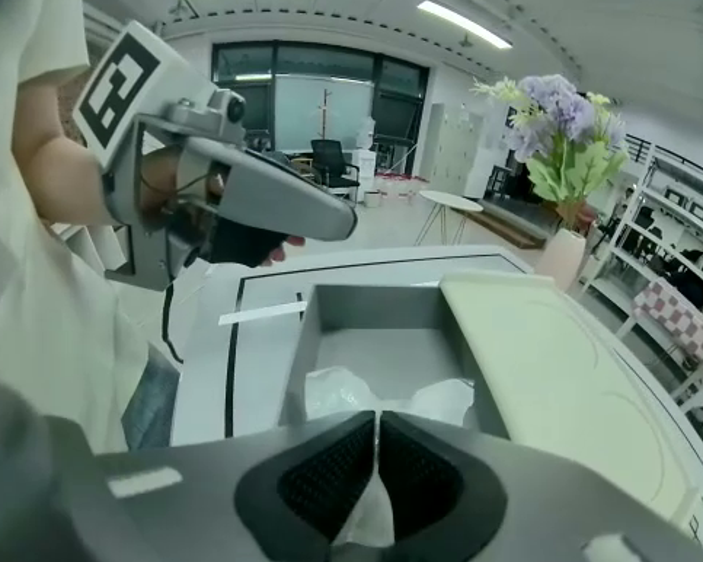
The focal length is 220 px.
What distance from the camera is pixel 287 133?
298.1 cm

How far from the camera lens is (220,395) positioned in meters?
0.161

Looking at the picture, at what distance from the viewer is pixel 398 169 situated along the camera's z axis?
403.7 centimetres

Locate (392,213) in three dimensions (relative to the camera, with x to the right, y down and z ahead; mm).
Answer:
(589, -1013, 3174)

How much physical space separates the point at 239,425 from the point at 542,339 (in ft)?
0.825

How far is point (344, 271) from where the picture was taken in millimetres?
328

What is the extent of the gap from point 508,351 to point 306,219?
15.8cm

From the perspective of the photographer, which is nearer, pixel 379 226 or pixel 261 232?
pixel 261 232

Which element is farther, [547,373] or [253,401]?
[253,401]

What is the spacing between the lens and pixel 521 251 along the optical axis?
8.000 ft

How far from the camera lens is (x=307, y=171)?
3007 millimetres

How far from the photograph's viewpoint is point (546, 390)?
0.097 metres

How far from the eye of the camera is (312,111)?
2.865 metres

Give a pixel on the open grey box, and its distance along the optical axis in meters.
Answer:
(371,307), 0.213 meters

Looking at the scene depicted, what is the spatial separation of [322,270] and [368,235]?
7.298 ft

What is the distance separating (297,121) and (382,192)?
5.524ft

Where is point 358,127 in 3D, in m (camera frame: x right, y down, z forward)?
(0.066, -2.623, 3.398)

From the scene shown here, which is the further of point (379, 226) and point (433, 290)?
point (379, 226)
